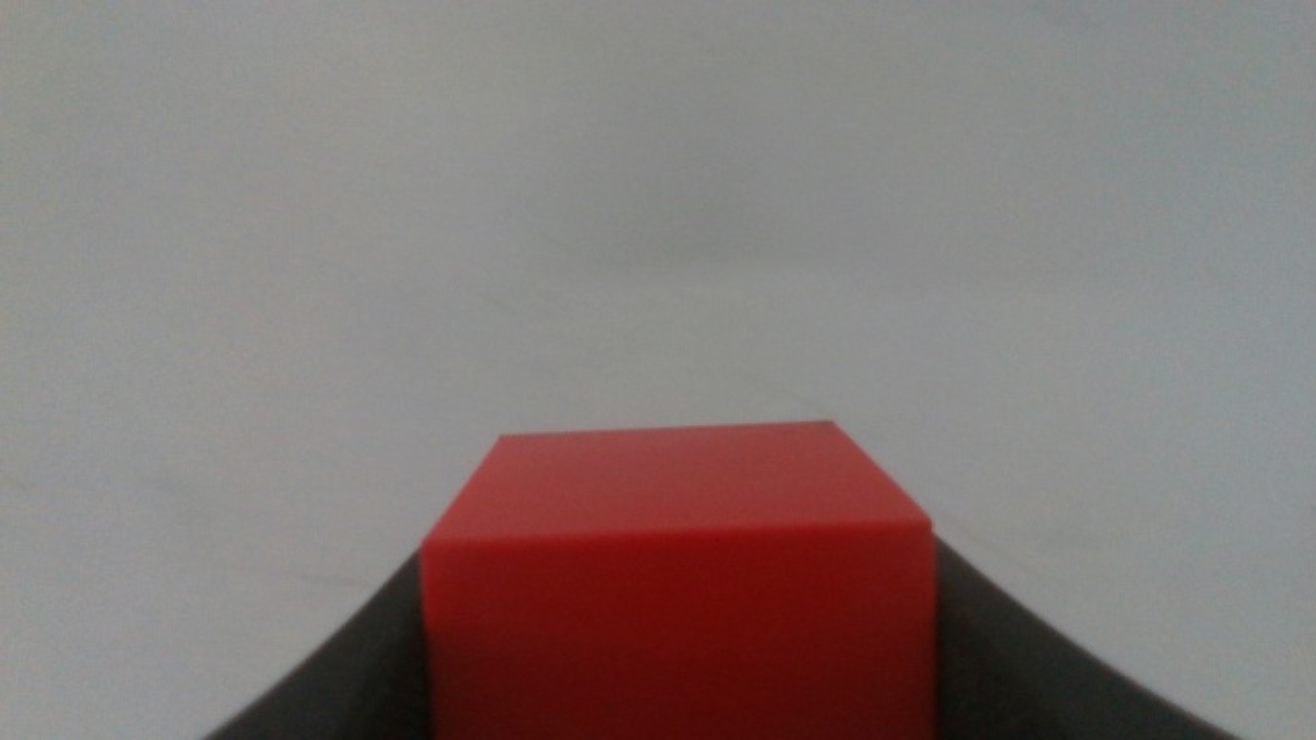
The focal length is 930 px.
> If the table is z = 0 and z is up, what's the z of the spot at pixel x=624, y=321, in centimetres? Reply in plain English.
It's 0.0 cm up.
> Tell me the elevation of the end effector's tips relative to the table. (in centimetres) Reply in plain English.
The drop is 10.8 cm.
